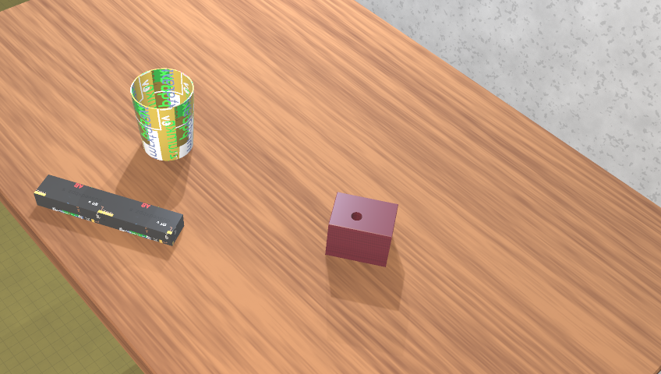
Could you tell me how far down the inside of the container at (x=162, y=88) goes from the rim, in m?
0.077
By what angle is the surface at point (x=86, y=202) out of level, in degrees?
0
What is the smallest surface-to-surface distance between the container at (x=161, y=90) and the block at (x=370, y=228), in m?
0.189
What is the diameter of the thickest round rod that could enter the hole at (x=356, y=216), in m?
0.011
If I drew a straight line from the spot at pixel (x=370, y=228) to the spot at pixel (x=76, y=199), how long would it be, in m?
0.310
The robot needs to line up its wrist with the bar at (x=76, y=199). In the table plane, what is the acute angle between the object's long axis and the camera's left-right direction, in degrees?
17
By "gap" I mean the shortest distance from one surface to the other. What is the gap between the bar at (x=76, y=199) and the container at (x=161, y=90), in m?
0.077
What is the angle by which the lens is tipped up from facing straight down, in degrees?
42
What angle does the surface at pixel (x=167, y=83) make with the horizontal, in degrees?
87
